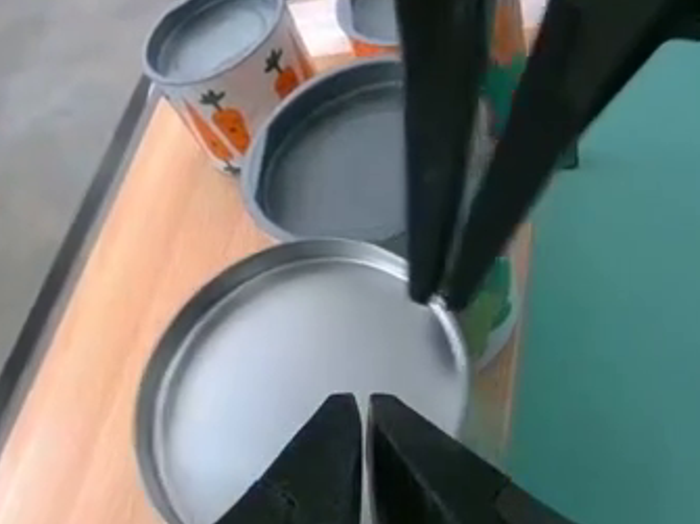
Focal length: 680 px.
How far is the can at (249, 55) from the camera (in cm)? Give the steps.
Actual size ≈ 5.7 cm
Edge pixels: (177, 109), (293, 23)
Apparent size = √((293 - 177)² + (109 - 23)²) = 144 px
Depth = focal length · actual size / apparent size = 680 · 5.7 / 144 = 26.9 cm
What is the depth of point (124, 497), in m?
0.244
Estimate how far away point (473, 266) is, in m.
0.113
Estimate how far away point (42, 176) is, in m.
2.076
